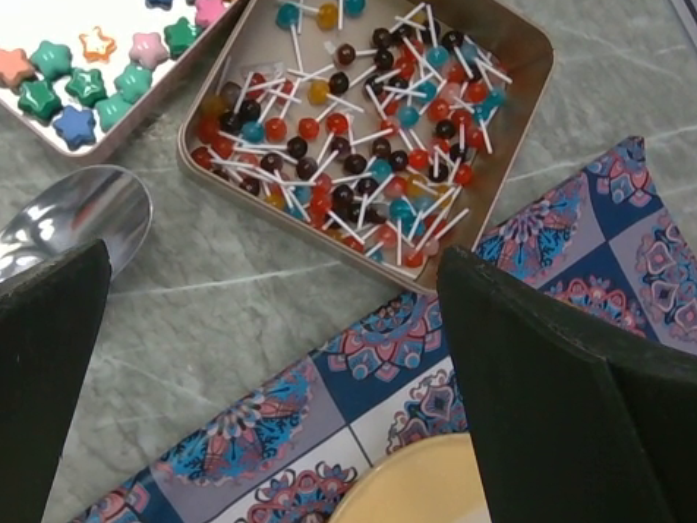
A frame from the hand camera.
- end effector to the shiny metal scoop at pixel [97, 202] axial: 10.5 cm.
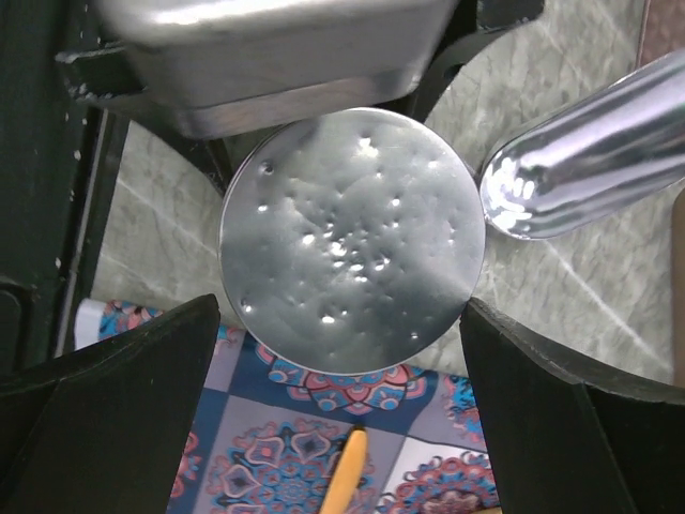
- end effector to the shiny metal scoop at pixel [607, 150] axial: 7.6 cm.
